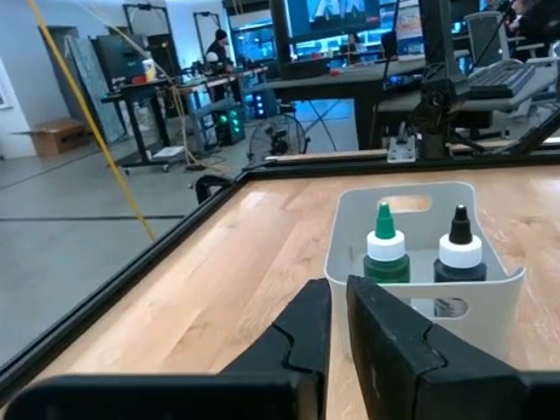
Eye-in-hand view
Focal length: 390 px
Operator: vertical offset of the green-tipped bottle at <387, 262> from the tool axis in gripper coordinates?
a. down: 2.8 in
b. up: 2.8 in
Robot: a
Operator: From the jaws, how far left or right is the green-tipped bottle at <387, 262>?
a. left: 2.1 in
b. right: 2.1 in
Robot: b
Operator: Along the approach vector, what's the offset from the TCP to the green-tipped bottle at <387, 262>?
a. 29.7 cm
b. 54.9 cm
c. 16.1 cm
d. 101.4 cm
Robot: c
